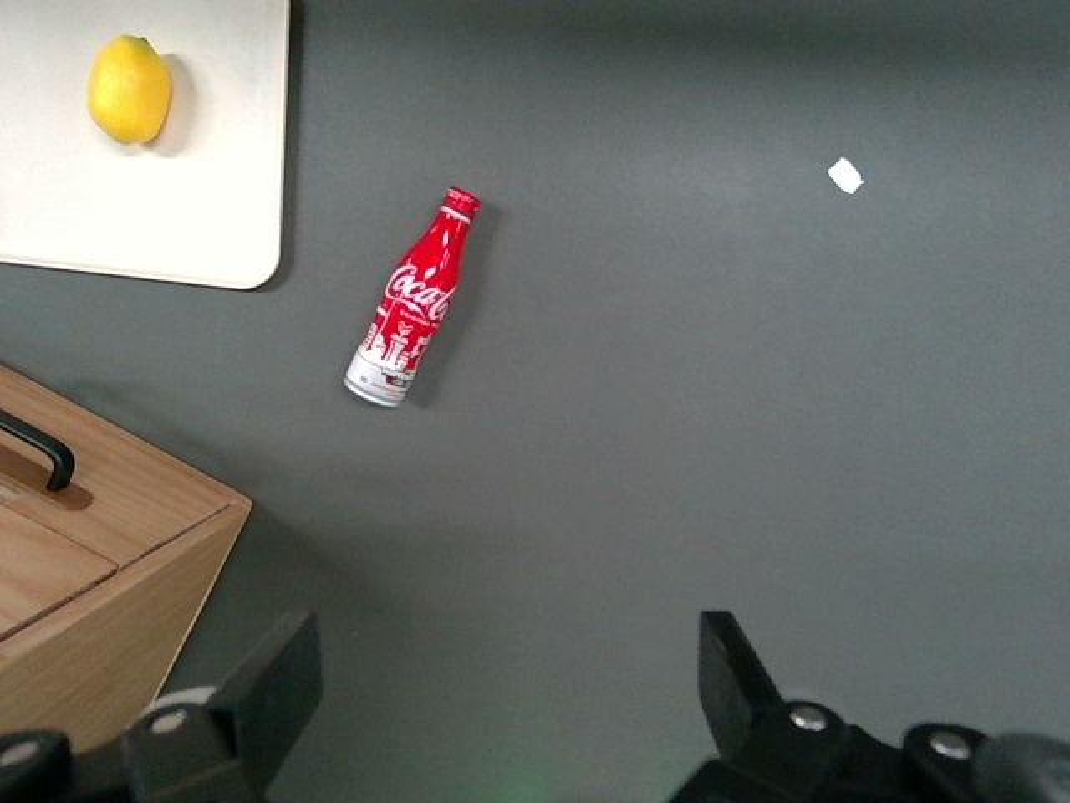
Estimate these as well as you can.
Operator: If a crop mistakenly cut the lemon out of the photo, which half was kept, right or left?
Robot: Right
Operator: If I flick the lemon sideways toward whichever left-or-right border of the image is closest, does it go right or left?
Robot: Left
Operator: Measuring in pixels up from the bottom edge of the photo, is the lemon at a lesser height than the bottle near x=418, y=293?
Robot: No
